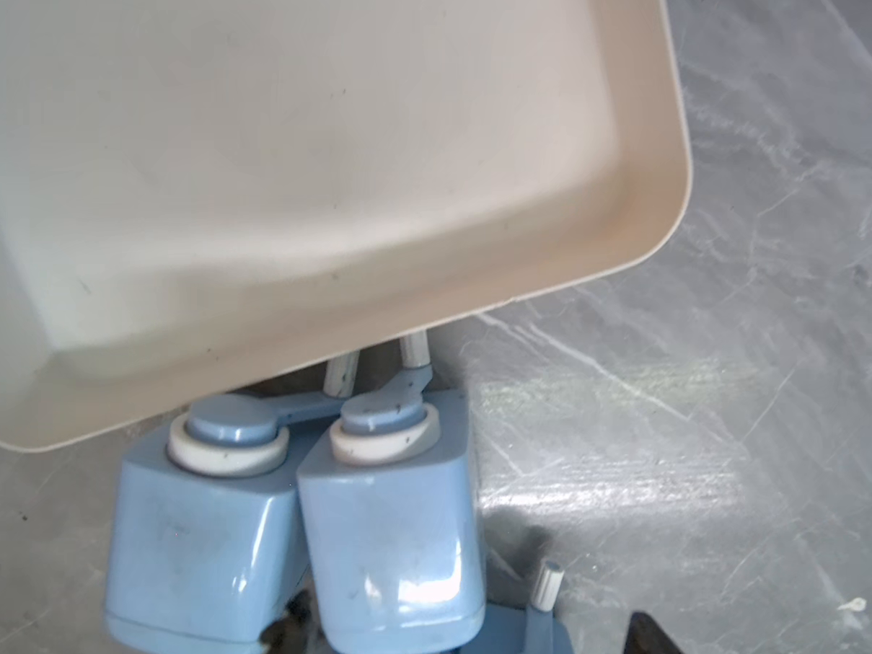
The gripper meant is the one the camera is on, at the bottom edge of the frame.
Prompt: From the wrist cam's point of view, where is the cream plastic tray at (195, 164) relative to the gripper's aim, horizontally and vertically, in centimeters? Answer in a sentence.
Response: Slide 11.1 cm to the left and 6.8 cm up.

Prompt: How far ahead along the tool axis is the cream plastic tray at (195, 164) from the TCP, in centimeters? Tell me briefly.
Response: About 14.3 cm along the axis.

